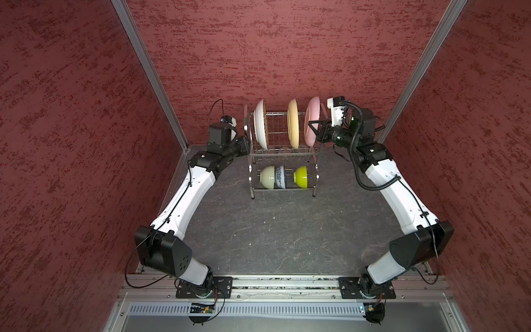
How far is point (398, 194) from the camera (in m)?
0.47
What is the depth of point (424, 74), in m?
0.89
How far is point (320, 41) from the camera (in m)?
0.80
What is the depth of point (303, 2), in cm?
70.8
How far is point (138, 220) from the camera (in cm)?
85.1
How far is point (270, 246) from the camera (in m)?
0.86
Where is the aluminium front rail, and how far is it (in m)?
(253, 295), 0.745 m
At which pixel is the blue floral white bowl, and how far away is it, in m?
(280, 179), 0.915 m
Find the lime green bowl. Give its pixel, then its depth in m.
(300, 174), 0.951 m
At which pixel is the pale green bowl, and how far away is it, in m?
(267, 173), 0.918 m
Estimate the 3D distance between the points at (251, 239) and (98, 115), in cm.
71.4
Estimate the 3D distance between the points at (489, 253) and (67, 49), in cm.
136.6
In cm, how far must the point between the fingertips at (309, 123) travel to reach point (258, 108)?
19.7
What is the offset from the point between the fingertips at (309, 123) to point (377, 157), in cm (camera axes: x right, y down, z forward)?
14.0, 13.1, -20.1
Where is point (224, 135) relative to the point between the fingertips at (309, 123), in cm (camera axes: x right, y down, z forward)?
-27.7, 6.4, -13.9
